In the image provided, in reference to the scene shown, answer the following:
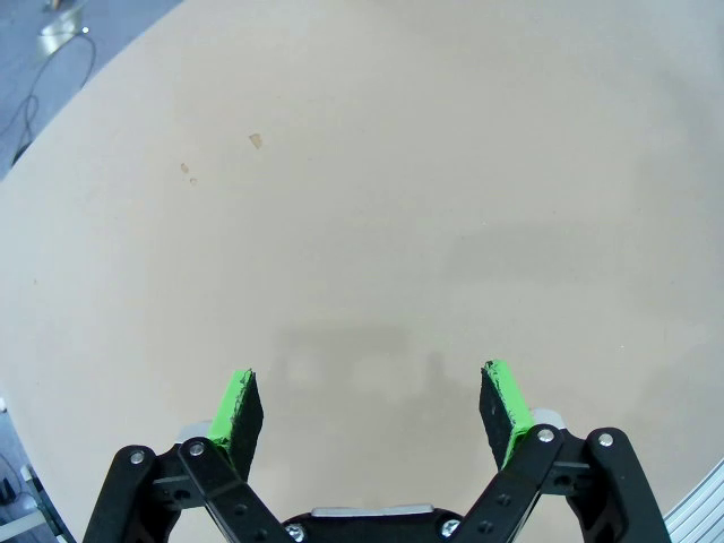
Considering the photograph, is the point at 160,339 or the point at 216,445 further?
the point at 160,339

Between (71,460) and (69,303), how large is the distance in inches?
5.54

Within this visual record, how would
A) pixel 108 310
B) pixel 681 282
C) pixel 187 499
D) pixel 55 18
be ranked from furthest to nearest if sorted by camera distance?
pixel 55 18
pixel 108 310
pixel 681 282
pixel 187 499

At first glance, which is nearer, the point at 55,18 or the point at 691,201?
the point at 691,201

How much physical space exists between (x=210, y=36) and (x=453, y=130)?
0.22 meters

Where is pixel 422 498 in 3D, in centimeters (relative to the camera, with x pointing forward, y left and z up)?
(23.4, -3.8, -14.2)

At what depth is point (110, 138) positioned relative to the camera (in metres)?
0.29

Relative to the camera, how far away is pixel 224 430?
4.11 inches

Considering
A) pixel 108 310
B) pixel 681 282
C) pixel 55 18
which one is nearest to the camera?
pixel 681 282

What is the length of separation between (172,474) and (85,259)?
27.1 centimetres

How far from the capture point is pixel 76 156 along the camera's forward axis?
29.6 centimetres

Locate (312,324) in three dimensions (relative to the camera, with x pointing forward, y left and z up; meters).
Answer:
(0.253, 0.031, -0.029)

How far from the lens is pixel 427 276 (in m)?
0.25

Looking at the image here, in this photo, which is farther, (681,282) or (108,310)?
(108,310)

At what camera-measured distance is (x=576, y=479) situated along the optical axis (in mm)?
88

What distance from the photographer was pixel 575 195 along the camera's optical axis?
0.24 meters

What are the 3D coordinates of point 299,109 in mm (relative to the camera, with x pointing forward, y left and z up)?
(267, 44, 117)

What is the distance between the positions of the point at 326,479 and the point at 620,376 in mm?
203

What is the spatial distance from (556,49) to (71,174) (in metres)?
0.41

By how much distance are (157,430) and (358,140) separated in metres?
0.25

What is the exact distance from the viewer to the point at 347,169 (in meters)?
0.26

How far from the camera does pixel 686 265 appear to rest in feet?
0.73

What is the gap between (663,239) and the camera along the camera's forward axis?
22.5 cm
